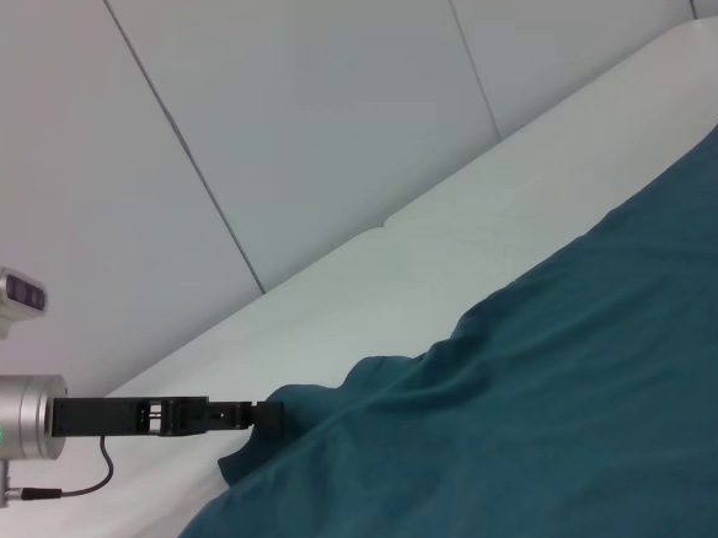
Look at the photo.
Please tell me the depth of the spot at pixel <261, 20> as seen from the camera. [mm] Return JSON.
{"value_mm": 824}

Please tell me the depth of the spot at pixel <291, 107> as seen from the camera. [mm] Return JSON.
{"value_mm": 859}

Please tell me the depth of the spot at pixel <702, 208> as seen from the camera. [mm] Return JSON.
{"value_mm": 588}

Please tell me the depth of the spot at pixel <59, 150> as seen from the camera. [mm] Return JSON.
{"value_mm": 760}

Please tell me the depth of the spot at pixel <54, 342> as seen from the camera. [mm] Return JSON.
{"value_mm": 795}

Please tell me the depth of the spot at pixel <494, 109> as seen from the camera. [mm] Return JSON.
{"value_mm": 982}

